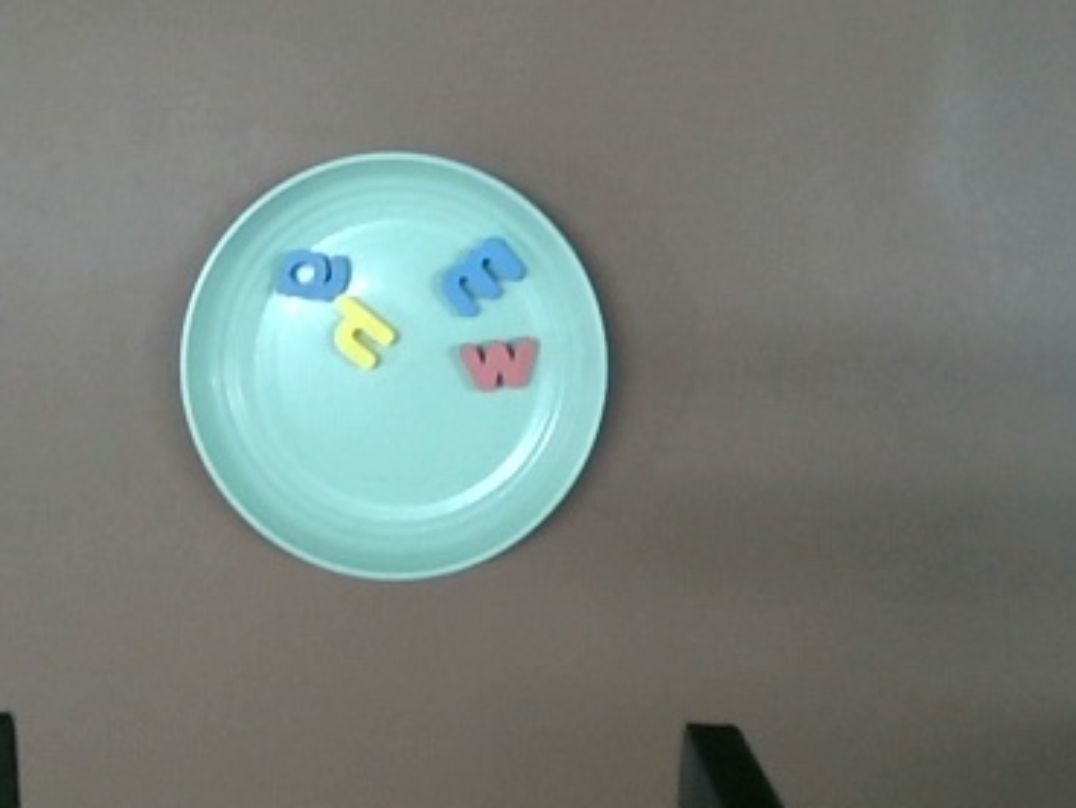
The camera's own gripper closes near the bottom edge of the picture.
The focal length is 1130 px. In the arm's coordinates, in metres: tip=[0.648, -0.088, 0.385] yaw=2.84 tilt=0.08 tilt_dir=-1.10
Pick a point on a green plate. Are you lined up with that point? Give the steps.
Green plate: pixel (396, 469)
Going straight down, the gripper lands at: (445, 453)
Offset right in the picture ≈ -0.024 m
Offset up in the picture ≈ -0.007 m
Picture right, in the arm's axes = (cos(yaw), sin(yaw)) = (cos(2.84), sin(2.84)) = (-0.955, 0.297)
Picture up, in the arm's axes = (-sin(yaw), cos(yaw)) = (-0.297, -0.955)
Move = offset right × picture right + offset up × picture up = -0.024 × (-0.955, 0.297) + (-0.007) × (-0.297, -0.955) = (0.025, 0.000) m
Target = tip + move = (0.648, -0.088) + (0.025, 0.000) = (0.673, -0.088) m
Distance to move = √(0.025² + 0.000²) = 0.025 m
Lined up (within 0.02 m)? 0.025 ≥ 0.02, so no
